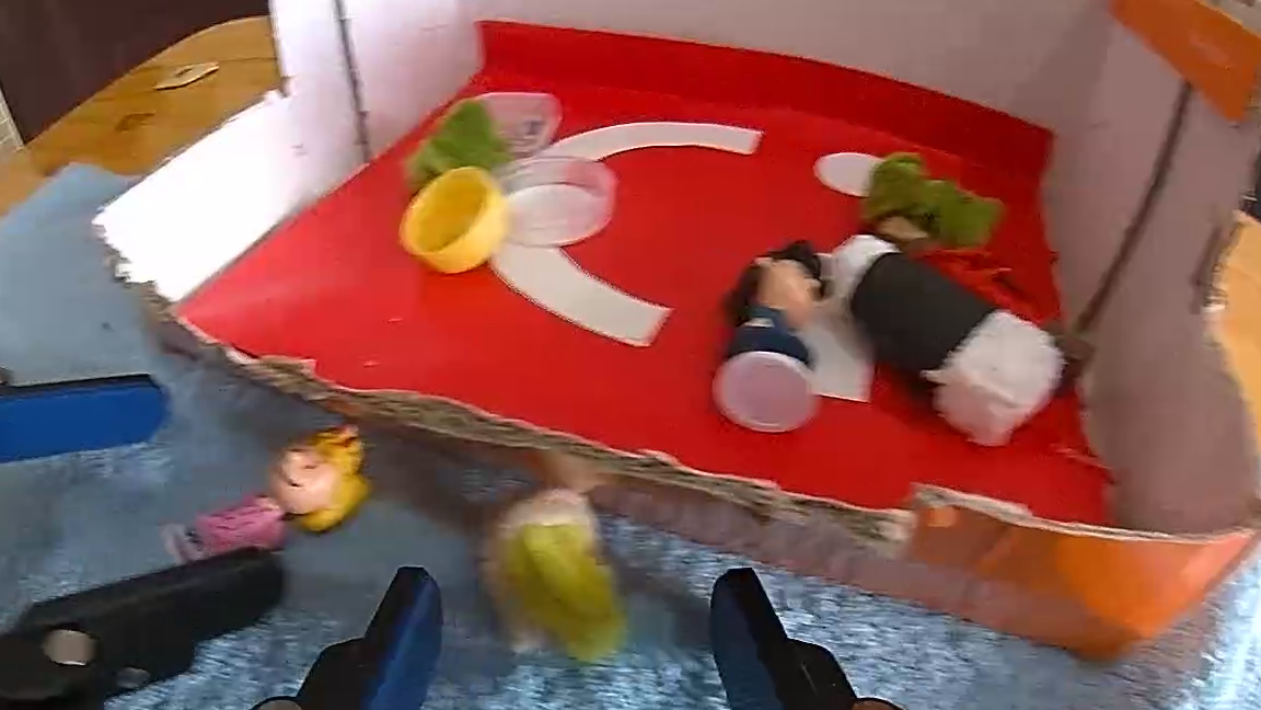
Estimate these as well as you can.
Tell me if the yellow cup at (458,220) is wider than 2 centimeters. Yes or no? Yes.
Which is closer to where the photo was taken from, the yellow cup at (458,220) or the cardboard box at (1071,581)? cardboard box
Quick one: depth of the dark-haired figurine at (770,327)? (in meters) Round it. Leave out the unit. 0.14
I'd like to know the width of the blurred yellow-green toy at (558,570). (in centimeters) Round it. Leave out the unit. 2
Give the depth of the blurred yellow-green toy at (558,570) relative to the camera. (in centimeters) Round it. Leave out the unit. 11
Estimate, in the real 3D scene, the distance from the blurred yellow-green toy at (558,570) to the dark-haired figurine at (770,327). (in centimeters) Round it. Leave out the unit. 7
